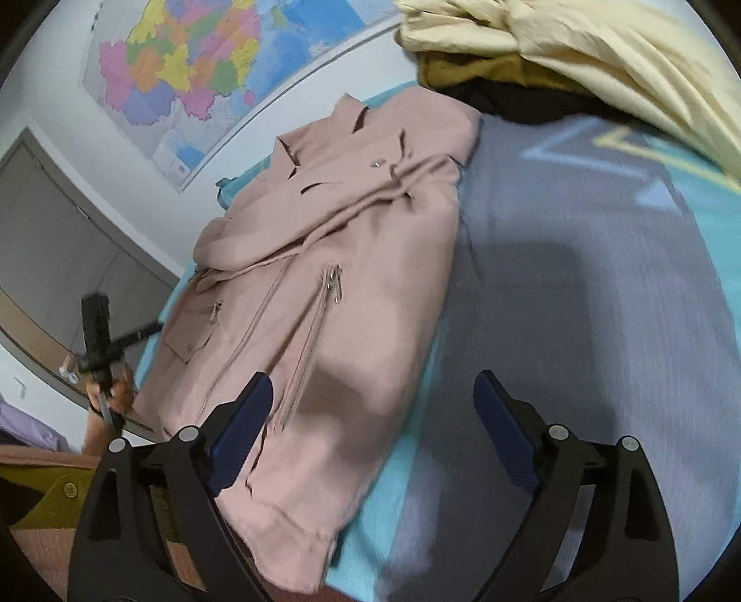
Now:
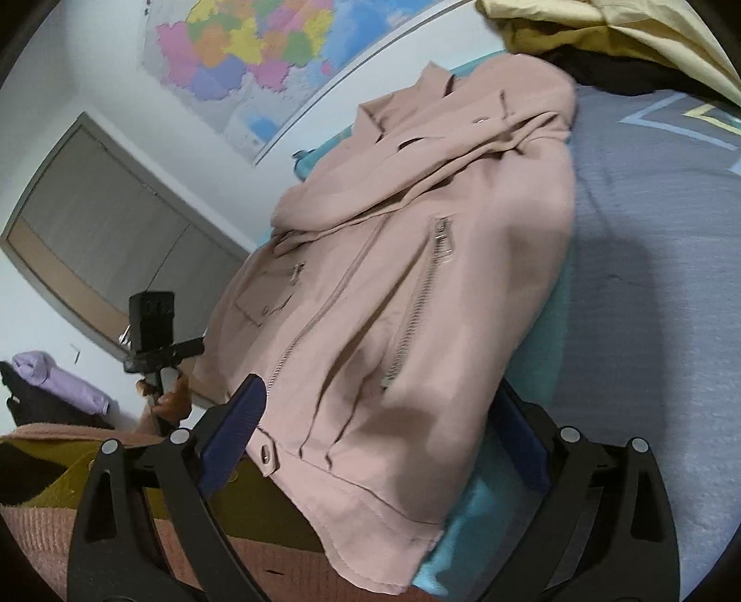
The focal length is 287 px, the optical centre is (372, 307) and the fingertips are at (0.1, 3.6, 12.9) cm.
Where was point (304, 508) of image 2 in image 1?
[238, 527]
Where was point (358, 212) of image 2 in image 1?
[266, 254]
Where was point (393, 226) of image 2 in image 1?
[294, 271]
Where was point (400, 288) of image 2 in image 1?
[295, 335]
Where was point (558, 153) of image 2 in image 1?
[443, 199]
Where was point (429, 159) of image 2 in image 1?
[322, 210]
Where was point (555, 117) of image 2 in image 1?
[446, 162]
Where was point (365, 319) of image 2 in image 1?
[267, 364]
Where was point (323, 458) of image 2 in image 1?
[244, 485]
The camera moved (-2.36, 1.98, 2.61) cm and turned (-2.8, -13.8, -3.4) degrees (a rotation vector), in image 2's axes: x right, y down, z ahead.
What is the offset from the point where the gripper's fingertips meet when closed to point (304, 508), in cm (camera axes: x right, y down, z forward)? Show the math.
Match in image 1: (238, 527)
Lens distortion: too large to triangulate
Depth by eye ≈ 11.7 cm
Right of the camera ≈ -3.4 cm
Down from the camera ≈ 10.3 cm
From the fingertips = (right, down, depth) − fingertips = (-3.4, 10.3, 11.7) − (0.1, 3.6, 12.9) = (-3.5, 6.7, -1.2) cm
Between the fingers? no
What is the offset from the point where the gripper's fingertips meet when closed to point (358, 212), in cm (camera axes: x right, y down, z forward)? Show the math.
Match in image 1: (266, 254)
Lens distortion: small
With the camera's turn undone = (266, 254) rotated by (2.8, 13.8, 3.4) degrees = (342, 239)
Shift in y = 239 − 212 = 27 px
Pixels from centre = 239 − 307 = -68 px
Depth = (focal length × move down − pixels from centre × move ahead) ÷ shift = (287 × 1.98 − (-68) × 2.61) ÷ 27 = (568.26 − (-177.48)) ÷ 27 = 745.74 ÷ 27 = 27.6 cm
Right of the camera ≈ -1.4 cm
Down from the camera ≈ -9.5 cm
From the fingertips = (right, down, depth) − fingertips = (-1.4, -9.5, 27.6) − (0.1, 3.6, 12.9) = (-1.5, -13.1, 14.7) cm
Between the fingers? no
